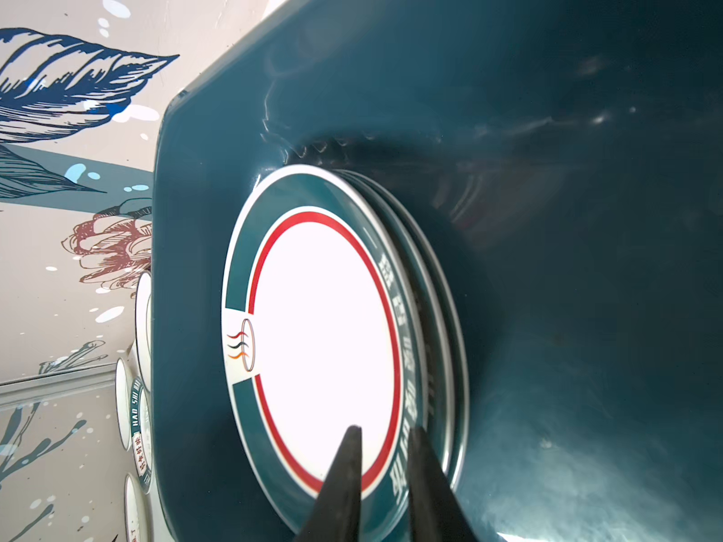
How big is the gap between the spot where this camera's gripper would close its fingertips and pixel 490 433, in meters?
0.053

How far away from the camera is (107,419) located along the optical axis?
757 mm

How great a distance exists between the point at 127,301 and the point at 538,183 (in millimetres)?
685

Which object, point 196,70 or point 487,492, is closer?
point 487,492

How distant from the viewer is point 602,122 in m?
0.087

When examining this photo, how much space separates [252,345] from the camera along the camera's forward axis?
8.76 inches

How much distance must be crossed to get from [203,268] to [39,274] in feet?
1.305

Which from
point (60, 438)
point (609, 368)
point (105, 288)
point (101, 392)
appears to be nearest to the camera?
point (609, 368)

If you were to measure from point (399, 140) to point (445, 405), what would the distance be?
107 mm

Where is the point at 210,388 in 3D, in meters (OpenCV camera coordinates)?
(-0.118, 0.087, 0.252)

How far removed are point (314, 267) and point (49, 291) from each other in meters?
0.548

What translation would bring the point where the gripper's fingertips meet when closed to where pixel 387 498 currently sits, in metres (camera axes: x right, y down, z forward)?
(0.004, 0.035, 0.027)

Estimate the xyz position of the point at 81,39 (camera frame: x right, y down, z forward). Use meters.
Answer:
(-0.221, -0.172, 0.256)

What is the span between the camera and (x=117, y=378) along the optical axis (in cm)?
74.2

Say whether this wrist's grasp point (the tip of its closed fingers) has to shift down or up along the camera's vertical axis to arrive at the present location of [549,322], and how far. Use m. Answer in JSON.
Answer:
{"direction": "up", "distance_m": 0.032}

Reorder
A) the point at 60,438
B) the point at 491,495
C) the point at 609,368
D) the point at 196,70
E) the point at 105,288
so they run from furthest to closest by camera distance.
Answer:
the point at 60,438
the point at 105,288
the point at 196,70
the point at 491,495
the point at 609,368

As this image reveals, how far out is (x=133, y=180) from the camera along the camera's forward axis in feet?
1.241

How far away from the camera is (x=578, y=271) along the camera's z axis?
3.75 inches

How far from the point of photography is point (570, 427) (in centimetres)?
9.9

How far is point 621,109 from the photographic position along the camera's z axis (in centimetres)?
8.2

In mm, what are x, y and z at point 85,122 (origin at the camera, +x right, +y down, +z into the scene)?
(-262, -134, 309)

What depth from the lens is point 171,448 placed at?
234mm

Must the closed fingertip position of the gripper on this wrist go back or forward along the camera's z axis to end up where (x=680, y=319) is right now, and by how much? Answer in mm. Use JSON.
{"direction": "back", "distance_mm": 17}

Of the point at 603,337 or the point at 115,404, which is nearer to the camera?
the point at 603,337

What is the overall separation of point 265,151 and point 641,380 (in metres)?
0.219

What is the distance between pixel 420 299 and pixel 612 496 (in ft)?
0.272

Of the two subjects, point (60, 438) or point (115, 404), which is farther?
point (115, 404)
